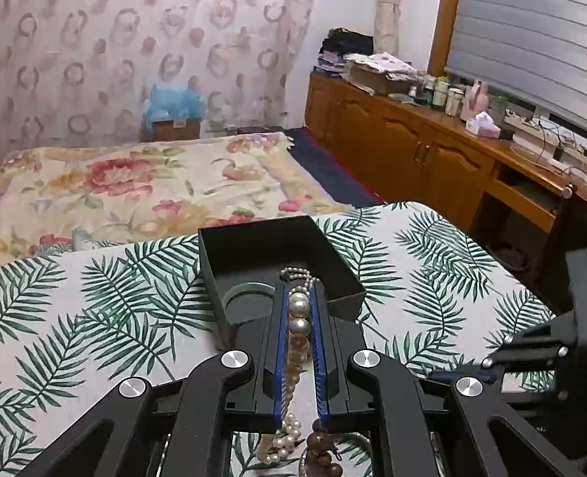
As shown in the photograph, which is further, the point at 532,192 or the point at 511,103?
the point at 511,103

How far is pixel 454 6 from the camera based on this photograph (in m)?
1.480

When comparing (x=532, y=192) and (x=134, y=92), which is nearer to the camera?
(x=532, y=192)

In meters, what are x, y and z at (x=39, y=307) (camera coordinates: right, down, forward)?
(-0.268, 0.079, 0.269)

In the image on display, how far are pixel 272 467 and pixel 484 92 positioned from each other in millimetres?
1772

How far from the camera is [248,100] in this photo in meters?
2.083

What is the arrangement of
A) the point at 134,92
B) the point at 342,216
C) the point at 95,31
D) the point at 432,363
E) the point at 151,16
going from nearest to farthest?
the point at 432,363 < the point at 342,216 < the point at 95,31 < the point at 151,16 < the point at 134,92

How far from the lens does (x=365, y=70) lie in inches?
66.43

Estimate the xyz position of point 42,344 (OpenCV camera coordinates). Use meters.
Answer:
(-0.238, 0.107, 0.238)

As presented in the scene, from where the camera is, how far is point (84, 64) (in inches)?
57.59

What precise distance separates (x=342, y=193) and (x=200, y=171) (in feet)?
1.743

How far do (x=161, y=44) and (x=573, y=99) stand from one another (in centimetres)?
230.8

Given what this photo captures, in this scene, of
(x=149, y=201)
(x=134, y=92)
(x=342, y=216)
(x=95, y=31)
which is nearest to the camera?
(x=342, y=216)

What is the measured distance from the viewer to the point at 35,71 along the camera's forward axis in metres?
1.311

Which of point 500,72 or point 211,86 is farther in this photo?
point 211,86

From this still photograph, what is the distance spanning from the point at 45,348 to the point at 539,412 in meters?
0.401

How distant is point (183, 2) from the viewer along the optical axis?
1.537m

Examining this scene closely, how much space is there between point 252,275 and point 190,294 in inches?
2.85

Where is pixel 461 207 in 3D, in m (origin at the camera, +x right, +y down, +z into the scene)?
(0.764, -0.129, 1.369)

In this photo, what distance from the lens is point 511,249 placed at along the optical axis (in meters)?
1.461

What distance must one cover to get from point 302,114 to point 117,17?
4.920ft

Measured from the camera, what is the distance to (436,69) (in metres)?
1.737

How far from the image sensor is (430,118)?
1447mm
